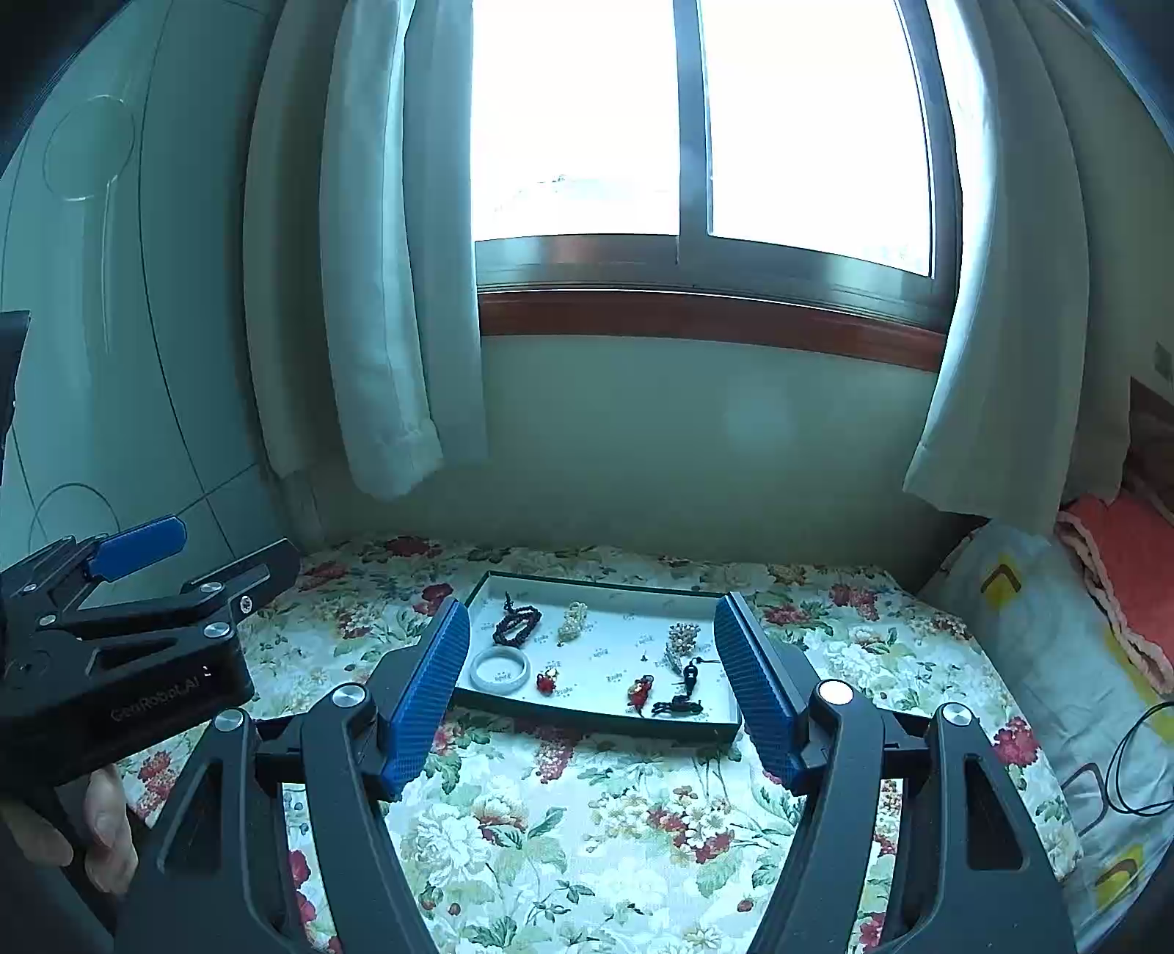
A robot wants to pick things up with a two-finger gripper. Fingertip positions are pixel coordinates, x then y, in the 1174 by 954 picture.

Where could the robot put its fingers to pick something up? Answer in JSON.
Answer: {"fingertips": [[666, 690], [705, 689]]}

